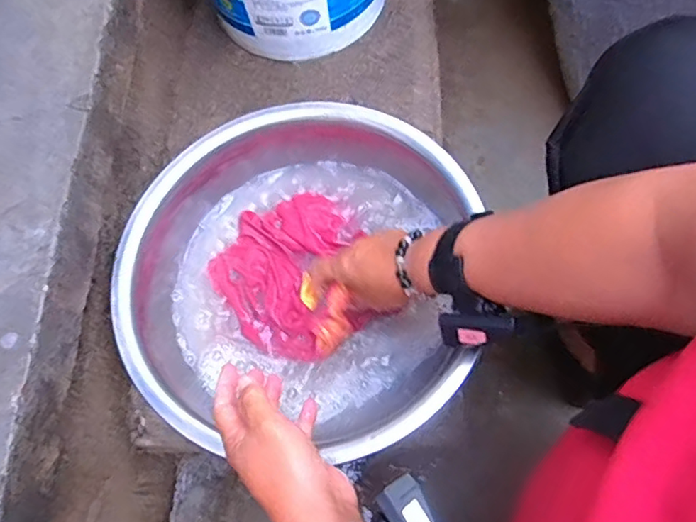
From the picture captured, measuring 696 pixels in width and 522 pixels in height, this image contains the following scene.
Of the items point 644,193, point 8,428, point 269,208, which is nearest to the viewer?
point 644,193

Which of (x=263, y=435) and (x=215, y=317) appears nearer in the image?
(x=263, y=435)

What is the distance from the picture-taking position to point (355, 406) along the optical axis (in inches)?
23.42

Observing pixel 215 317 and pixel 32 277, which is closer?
pixel 32 277

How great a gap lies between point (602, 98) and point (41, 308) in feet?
1.513

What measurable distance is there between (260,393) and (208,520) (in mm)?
422

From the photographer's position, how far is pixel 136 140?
664 mm

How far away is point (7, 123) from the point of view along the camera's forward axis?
1.716ft

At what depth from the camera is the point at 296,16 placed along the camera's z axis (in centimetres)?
71.5

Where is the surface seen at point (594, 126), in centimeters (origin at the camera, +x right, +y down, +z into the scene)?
(17.1, -9.3, 38.1)

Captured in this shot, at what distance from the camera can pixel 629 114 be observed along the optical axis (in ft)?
1.203

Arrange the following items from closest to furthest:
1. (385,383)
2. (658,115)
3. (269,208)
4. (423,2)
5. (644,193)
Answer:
(644,193)
(658,115)
(385,383)
(269,208)
(423,2)

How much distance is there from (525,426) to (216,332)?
0.433 meters

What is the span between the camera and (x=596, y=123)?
1.249 feet

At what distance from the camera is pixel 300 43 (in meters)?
0.758

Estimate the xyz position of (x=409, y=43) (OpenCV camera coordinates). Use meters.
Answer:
(0.089, -0.315, 0.795)

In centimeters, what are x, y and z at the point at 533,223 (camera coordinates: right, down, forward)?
(12.7, -2.5, 37.5)

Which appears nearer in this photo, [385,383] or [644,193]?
[644,193]

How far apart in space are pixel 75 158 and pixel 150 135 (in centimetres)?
20.8

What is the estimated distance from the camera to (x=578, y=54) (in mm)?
798

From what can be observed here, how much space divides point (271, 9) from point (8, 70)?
1.041 ft

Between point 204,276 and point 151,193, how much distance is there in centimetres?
11.2

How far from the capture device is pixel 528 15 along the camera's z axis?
1.030 m
